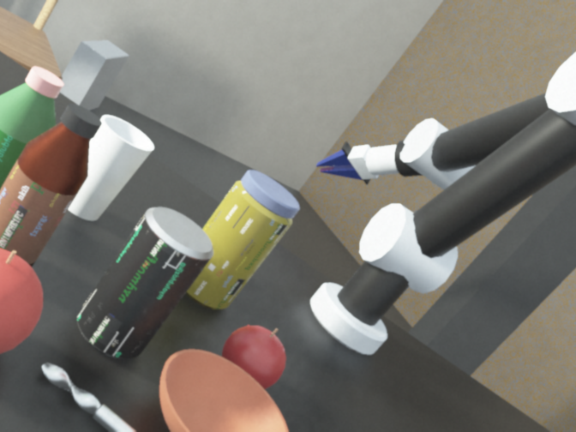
1. If I'm looking through this camera, how far away is the bottle at pixel (40, 187) (cm)? Roughly is fine. Digits only.
46
2. Camera distance of the can at pixel (144, 283) (cm)? Roughly is fine. Digits only.
46
3. How far apart, point to point, are the cup at pixel (110, 165) and the bottle at pixel (40, 187) (cm)? Roughly is fine. Digits only.
17
4. Estimate depth: the jar at pixel (242, 237). Give it in cm. Roughly is fine. Digits only.
63
5. Which sits in front relative to the camera, point (2, 102) or the cup at pixel (110, 165)?
point (2, 102)
6. How far into the scene is point (432, 243), counting from the camera (cm)? Roughly is fine. Digits only.
79
